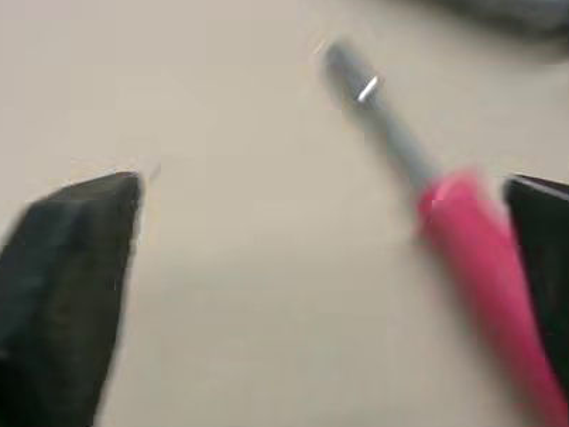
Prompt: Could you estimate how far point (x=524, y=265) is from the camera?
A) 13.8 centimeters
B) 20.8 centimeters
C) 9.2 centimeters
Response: C

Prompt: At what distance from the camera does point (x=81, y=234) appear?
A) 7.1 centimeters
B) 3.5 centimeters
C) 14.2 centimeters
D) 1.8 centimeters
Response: A

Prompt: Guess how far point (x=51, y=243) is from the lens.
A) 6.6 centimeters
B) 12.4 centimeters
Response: A

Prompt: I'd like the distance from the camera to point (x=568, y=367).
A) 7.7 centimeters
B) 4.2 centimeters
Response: A

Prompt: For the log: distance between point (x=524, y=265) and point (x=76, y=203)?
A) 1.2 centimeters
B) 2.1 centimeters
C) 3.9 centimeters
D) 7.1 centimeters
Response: D

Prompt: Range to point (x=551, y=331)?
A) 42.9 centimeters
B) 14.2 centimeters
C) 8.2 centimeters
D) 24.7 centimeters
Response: C

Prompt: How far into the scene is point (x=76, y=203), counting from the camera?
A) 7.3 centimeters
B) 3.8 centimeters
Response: A

